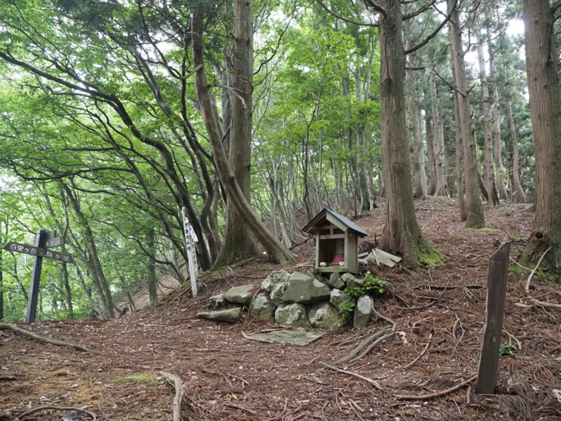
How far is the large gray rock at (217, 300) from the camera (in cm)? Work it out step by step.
Edge pixels: (209, 303), (225, 298)
Physical span ≈ 31.5 cm
Span in the image = √((225 − 209)² + (303 − 298)²) = 17 px
Focal length ≈ 330 px
Depth = focal length × physical span ÷ span in the image = 330 × 31.5 ÷ 17 = 611.5 cm
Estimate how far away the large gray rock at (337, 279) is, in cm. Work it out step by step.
Edge pixels: (336, 272), (336, 288)
Physical span ≈ 26.9 cm
Span in the image = 288 − 272 = 16 px
Depth = focal length × physical span ÷ span in the image = 330 × 26.9 ÷ 16 = 554.8 cm
